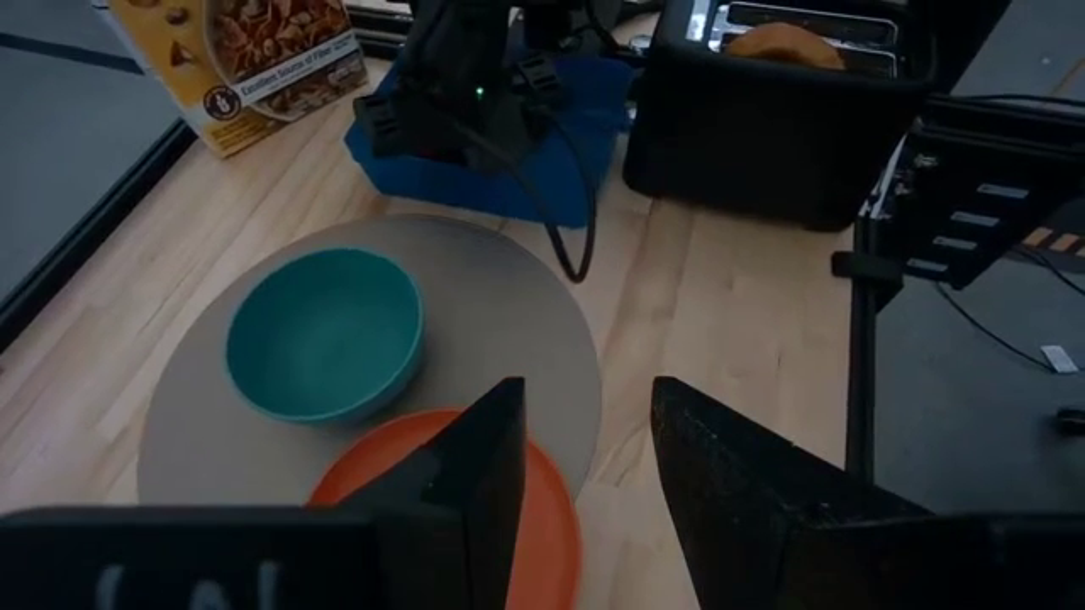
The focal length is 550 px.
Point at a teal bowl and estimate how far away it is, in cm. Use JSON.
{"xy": [326, 329], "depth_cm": 47.3}
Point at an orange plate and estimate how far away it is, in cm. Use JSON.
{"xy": [545, 583], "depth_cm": 36.9}
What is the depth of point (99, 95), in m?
2.09
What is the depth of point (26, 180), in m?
1.85
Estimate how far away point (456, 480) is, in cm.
6.5
